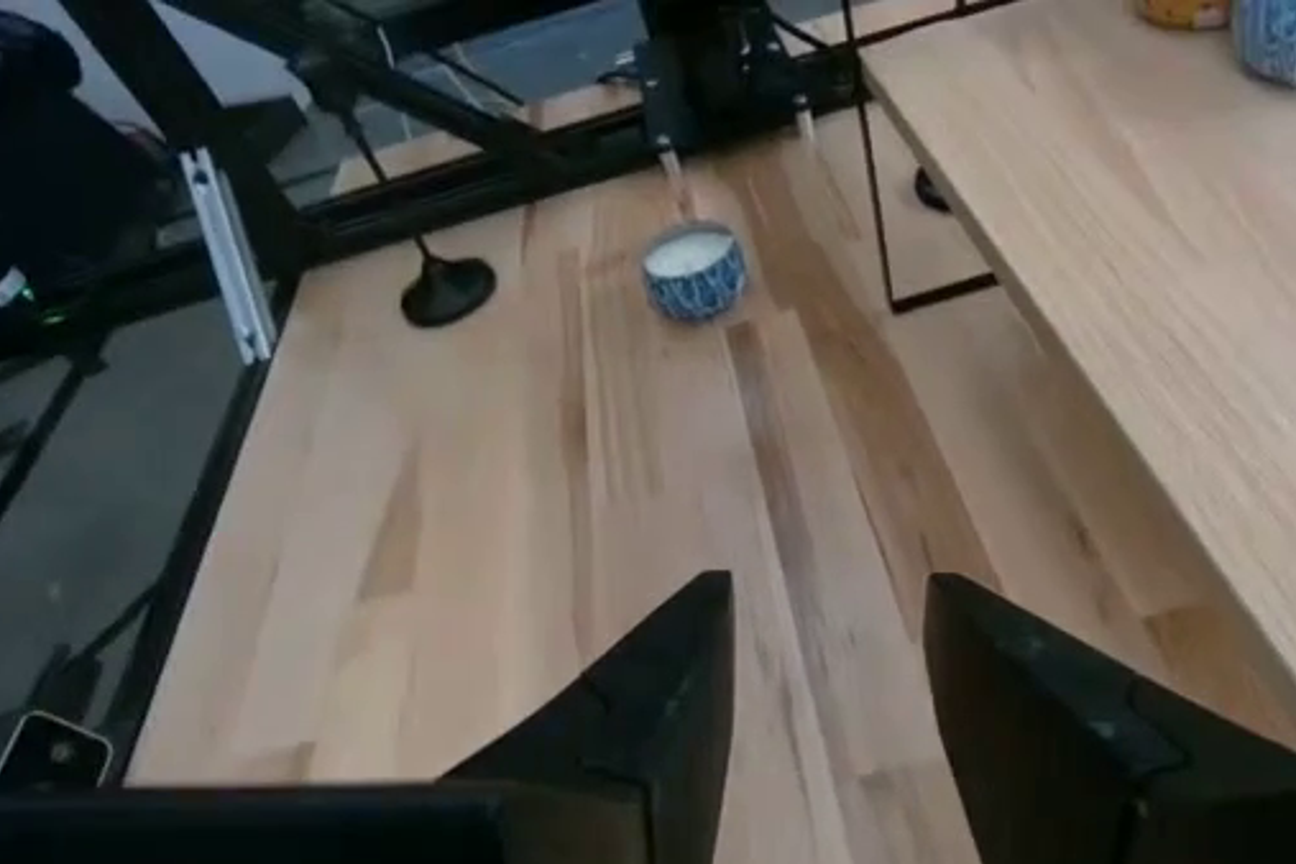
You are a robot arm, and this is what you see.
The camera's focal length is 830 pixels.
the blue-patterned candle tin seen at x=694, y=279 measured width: 6 cm
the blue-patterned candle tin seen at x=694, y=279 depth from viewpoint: 48 cm
